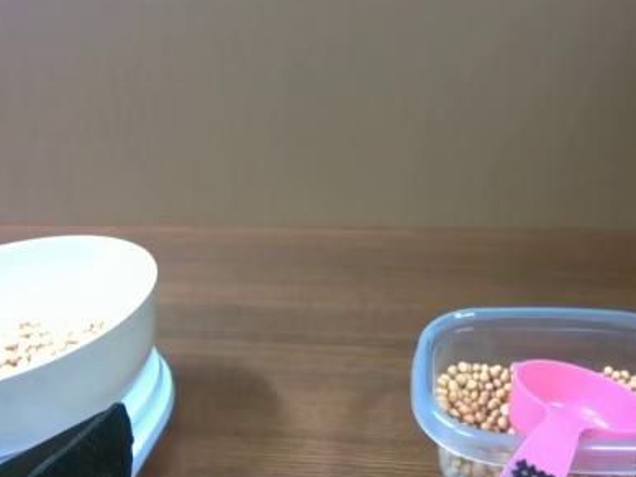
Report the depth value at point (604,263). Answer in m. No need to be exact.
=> approximately 0.52 m
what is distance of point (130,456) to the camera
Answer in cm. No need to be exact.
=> approximately 10 cm
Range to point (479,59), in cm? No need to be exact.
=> approximately 53 cm
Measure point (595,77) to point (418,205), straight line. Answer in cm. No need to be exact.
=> approximately 23 cm
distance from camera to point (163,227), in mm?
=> approximately 685 mm
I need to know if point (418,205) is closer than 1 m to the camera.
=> yes
